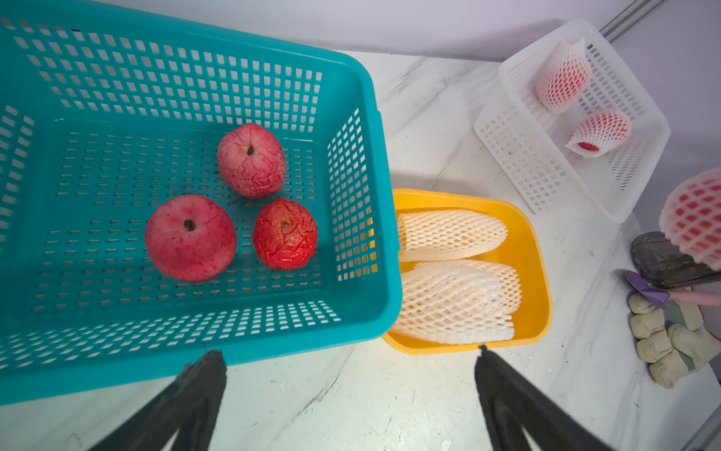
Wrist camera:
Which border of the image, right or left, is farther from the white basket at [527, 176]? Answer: left
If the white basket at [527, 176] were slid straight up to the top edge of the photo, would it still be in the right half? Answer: yes
